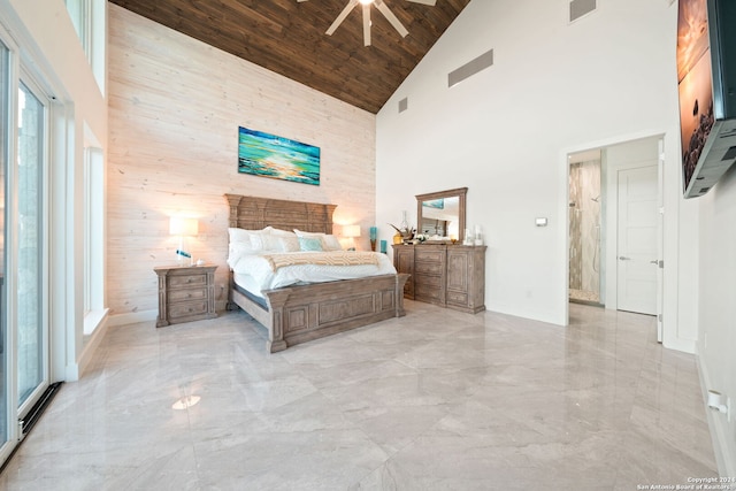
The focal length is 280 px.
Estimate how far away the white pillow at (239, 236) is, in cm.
425.4
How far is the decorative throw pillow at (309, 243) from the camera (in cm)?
456.6
